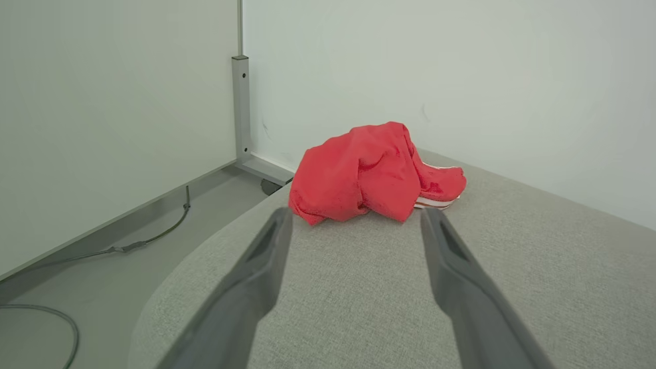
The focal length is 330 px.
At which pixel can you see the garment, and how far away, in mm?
[370,173], 359 mm

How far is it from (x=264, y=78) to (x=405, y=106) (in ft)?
1.29

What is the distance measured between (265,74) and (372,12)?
1.099 ft

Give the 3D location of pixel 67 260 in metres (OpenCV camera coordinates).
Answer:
(-0.563, 0.164, 0.727)

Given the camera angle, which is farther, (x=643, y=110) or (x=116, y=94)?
(x=116, y=94)

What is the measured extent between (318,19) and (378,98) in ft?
0.73

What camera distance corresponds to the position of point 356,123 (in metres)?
0.79

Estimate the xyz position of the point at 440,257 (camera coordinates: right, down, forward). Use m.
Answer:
(0.029, 0.019, 0.082)

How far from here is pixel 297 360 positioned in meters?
0.25

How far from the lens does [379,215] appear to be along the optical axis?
1.237 ft

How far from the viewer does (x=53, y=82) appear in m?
0.54

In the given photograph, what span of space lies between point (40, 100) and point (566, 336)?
76.6cm

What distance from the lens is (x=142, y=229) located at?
0.83 m

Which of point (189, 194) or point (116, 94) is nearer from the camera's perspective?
point (116, 94)

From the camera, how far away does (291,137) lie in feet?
3.00

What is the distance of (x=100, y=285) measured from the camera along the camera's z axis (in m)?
0.68

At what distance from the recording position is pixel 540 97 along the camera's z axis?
1.886 ft
